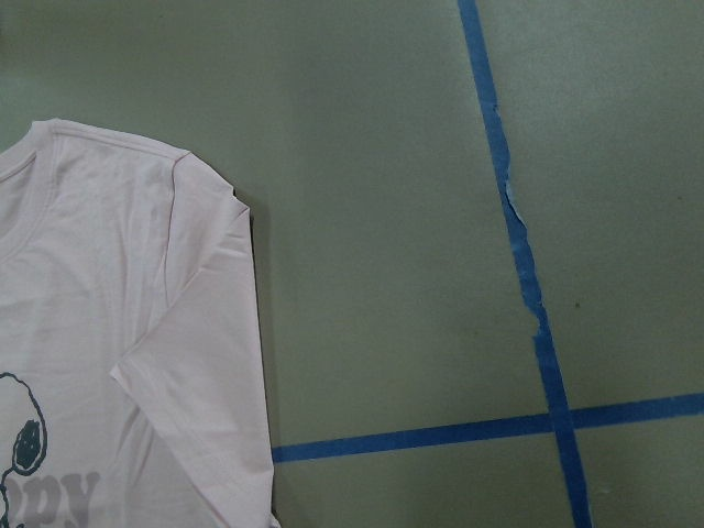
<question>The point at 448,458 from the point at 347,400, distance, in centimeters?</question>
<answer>roughly 6.6cm</answer>
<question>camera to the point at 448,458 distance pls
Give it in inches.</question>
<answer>I'd estimate 11.2in.</answer>
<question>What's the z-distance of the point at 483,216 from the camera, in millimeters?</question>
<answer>The camera is 291mm from the point at 483,216.</answer>
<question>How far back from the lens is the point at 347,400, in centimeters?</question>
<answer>30.5cm or so.</answer>
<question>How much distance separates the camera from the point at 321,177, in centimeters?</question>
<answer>Estimated at 32.7cm.</answer>
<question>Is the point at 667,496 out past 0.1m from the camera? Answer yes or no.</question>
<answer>Yes</answer>
